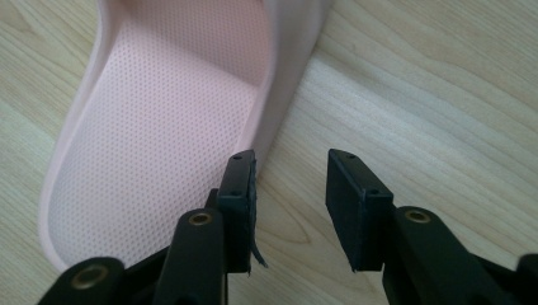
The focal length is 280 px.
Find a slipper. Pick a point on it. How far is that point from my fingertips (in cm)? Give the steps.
Where the fingertips would meet: at (290, 173), depth ≈ 11.2 cm
Slipper: at (197, 65), depth ≈ 12.3 cm
Forward = object depth − fingertip depth = 12.3 − 11.2 = 1.1 cm
Right of the fingertips ≈ -4.1 cm
Down from the fingertips ≈ -4.8 cm
Total distance = √(forward² + right² + down²) = √(1.1² + (-4.1)² + (-4.8)²) = 6.4 cm
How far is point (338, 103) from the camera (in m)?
0.149
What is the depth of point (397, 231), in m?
0.067
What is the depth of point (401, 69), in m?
0.151
